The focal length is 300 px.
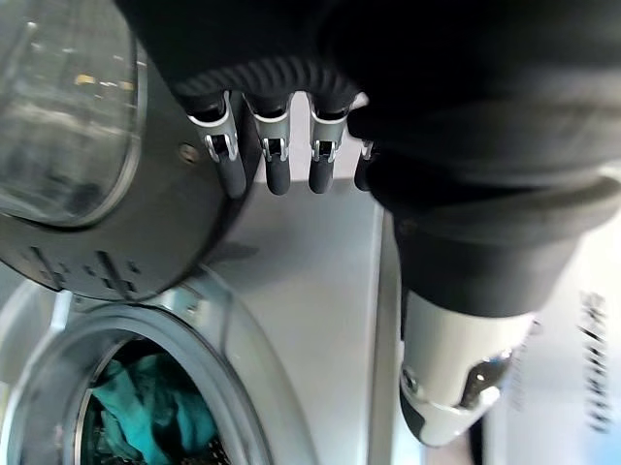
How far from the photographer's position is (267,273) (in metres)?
0.228

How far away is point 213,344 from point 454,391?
0.204 meters

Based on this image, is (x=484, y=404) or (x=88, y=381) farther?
(x=88, y=381)

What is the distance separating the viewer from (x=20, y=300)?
334 mm

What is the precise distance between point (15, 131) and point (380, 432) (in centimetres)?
29.3

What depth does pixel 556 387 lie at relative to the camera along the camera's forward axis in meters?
0.157

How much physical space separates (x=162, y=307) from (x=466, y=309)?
0.269 m

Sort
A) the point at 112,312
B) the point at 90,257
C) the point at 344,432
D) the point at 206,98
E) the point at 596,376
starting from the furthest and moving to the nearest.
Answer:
the point at 112,312, the point at 90,257, the point at 344,432, the point at 596,376, the point at 206,98

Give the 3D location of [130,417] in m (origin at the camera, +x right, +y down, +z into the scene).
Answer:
(-0.214, 0.192, 0.348)

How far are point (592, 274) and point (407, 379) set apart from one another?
5.61 inches

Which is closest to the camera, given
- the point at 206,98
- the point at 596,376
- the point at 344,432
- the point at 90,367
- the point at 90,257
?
the point at 206,98

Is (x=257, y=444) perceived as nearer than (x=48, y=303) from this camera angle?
Yes

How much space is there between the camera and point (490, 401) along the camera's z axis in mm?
82

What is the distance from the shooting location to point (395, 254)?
0.639 ft

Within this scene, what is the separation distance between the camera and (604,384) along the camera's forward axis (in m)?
0.152

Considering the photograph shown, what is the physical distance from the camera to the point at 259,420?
0.696 feet

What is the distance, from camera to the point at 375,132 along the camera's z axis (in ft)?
0.190

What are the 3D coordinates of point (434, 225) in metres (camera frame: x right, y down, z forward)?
(0.021, -0.005, 0.056)

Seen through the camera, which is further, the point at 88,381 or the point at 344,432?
the point at 88,381

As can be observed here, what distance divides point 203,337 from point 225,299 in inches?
1.48

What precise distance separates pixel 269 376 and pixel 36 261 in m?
0.222

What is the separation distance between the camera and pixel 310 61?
0.061 meters

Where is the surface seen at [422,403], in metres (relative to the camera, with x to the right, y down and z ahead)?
(0.030, 0.044, 0.088)
